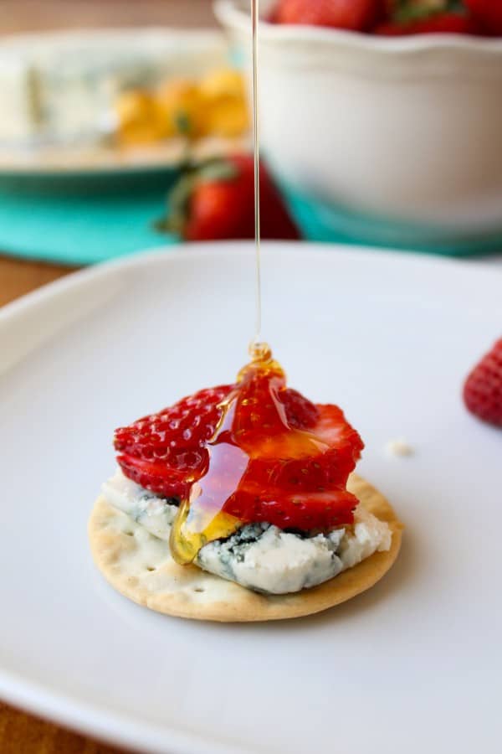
1. Length of the straight line joining the surface at (223, 374) and the whole strawberry seen at (227, 203)? (Unit: cm) A rough figure will do. Leave out the unit.
13
2. Which one is more in the foreground, the round cracker seen at (217, 593) or the whole strawberry seen at (227, 203)?
round cracker
3. For this image, is the surface at (223, 374) less than 60cm away from the camera? Write 1 for yes and 0 for no.
1
4. The round cracker seen at (217, 593) from the surface at (268, 601), distance? (Unit: cm) A rough figure will do. Leave out the unit.
1
5. What depth would a depth sensor at the camera report for the surface at (326, 389)? (Unit: cm) A rough figure will do. Leave out the unit.
36
6. camera to the surface at (323, 501) distance pls
(Unit: cm) A rough figure will do. Leave out the unit.
29
7. How far is the surface at (326, 389) to the surface at (323, 501)? (Unit: cm) A rough figure will do. Leave out the unit.
8
8. From where this photo was taken, how far away is the surface at (268, 601)? (Unit: cm) A rough figure will do. Leave out the unit.
28
